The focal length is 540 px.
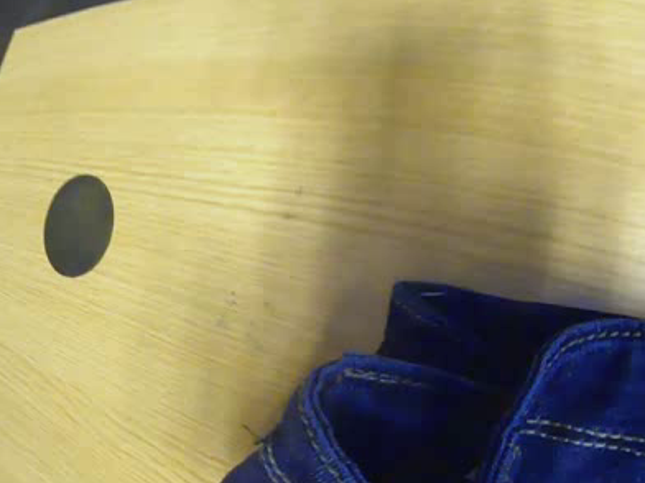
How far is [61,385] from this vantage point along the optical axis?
0.769 ft

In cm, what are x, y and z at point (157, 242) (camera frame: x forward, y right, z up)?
(22.2, -7.1, 0.1)

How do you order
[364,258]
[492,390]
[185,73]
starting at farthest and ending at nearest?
[185,73] > [364,258] > [492,390]

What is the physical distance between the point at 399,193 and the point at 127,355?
0.465 feet

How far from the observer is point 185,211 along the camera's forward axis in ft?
0.716

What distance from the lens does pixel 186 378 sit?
0.203m

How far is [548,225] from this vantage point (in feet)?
0.519

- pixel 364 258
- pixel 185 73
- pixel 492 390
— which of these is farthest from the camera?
pixel 185 73

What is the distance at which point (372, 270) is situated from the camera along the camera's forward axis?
0.591ft

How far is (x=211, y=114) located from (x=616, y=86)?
163mm

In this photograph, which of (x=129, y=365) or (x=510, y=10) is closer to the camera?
(x=510, y=10)

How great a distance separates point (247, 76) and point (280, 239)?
84 millimetres

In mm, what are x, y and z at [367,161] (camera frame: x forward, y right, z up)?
(188, 17, 33)

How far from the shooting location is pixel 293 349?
18.7 centimetres

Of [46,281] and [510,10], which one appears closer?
[510,10]

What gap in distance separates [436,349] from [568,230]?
0.197 feet

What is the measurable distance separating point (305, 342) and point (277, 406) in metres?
0.030

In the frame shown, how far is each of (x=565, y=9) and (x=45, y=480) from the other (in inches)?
13.89

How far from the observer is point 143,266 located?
22.3 cm

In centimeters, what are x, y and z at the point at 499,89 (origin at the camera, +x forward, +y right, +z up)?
(17.1, 6.3, 6.1)

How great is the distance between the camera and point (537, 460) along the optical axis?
4.96 inches

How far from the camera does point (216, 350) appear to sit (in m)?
0.200

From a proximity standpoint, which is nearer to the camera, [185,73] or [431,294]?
[431,294]
